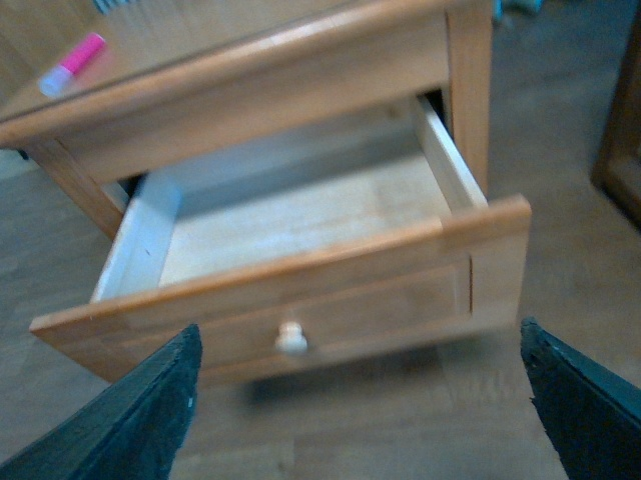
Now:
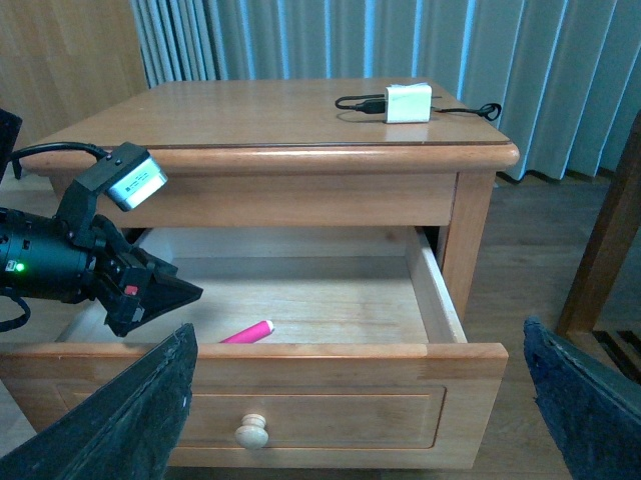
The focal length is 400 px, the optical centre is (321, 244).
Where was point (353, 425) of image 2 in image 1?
[386, 312]
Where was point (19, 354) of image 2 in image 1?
[57, 323]
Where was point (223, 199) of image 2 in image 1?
[201, 121]
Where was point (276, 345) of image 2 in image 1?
[288, 257]
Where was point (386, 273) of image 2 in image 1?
[396, 153]
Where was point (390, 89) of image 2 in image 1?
out of view
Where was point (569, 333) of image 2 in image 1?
[610, 164]
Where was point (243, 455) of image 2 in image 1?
[293, 360]
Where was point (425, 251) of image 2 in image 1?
[430, 118]
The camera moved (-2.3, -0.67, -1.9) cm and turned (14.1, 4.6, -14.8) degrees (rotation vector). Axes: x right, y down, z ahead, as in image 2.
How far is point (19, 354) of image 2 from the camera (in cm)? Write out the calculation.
In image 1: (57, 323)
Lens distortion: small
With the camera's turn undone = (57, 323) rotated by (-14.1, -4.6, 14.8) degrees = (-37, 353)
Parallax in x = -37 - 19 = -56 px
Pixels from centre = -37 - 321 = -358 px
Depth = (focal length · move right - pixels from centre · move ahead) / parallax = (400 · (-2.3) - (-358) · (-1.9)) / (-56) = (-920 - 680.2) / (-56) = -1600.2 / (-56) = 28.6 cm
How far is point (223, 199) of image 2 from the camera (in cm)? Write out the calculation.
In image 1: (201, 121)
Lens distortion: small
With the camera's turn undone = (201, 121) rotated by (-14.1, -4.6, 14.8) degrees = (195, 191)
Parallax in x = 195 - 223 = -28 px
Pixels from centre = 195 - 321 = -126 px
Depth = (focal length · move right - pixels from centre · move ahead) / parallax = (400 · (-2.3) - (-126) · (-1.9)) / (-28) = (-920 - 239.4) / (-28) = -1159.4 / (-28) = 41.4 cm
